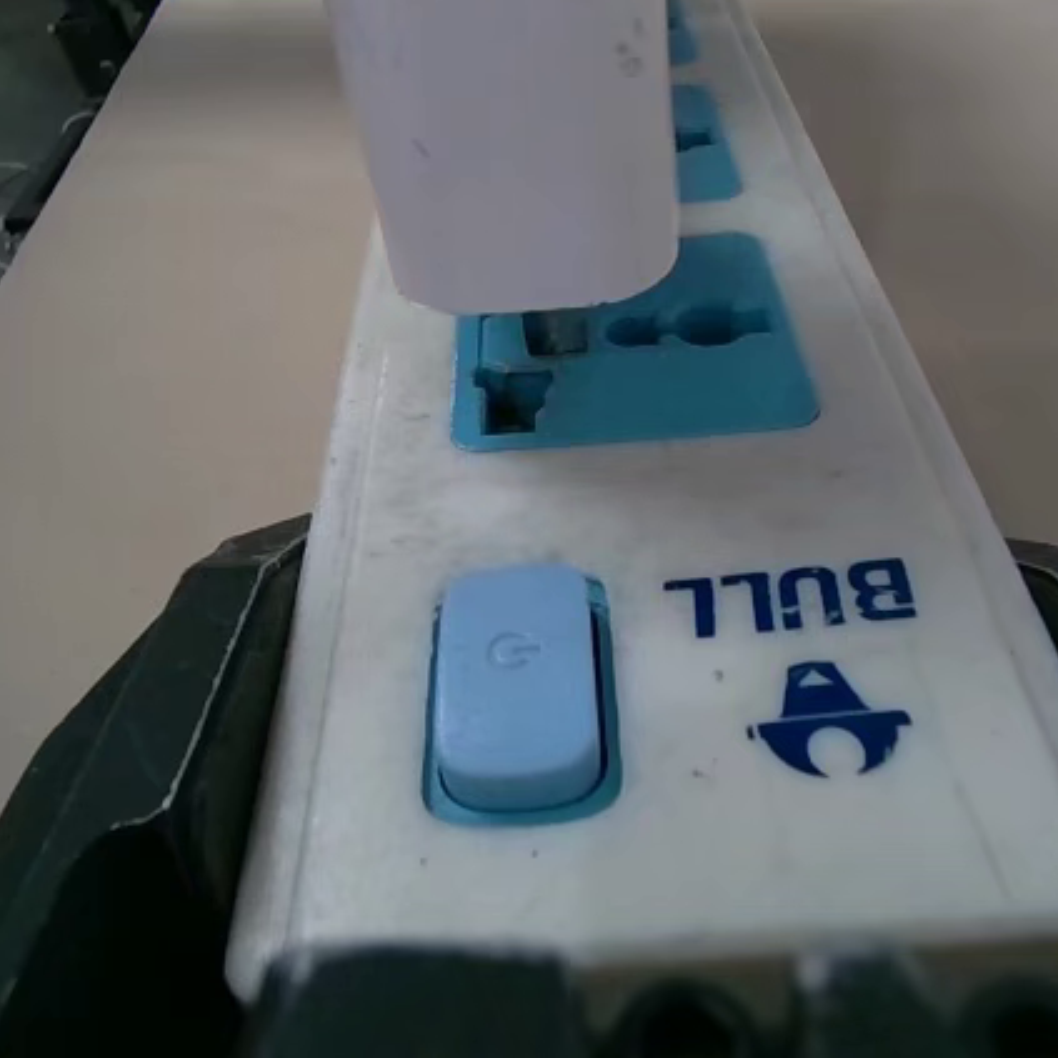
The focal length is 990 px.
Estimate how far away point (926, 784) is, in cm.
6.2
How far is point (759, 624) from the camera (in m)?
0.071
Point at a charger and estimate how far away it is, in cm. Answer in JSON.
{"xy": [508, 56], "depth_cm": 6.5}
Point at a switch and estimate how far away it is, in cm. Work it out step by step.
Position in the image: (513, 681)
Edge pixels: (433, 689), (596, 689)
Size in pixels = 596 - 433 = 163 px
Physical size ≈ 1.1 cm
Distance = focal length × physical size / size in pixels = 990 × 1.1 / 163 = 6.7 cm
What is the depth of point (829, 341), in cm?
9.3
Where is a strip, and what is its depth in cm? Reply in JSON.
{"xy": [871, 486], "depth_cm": 7.9}
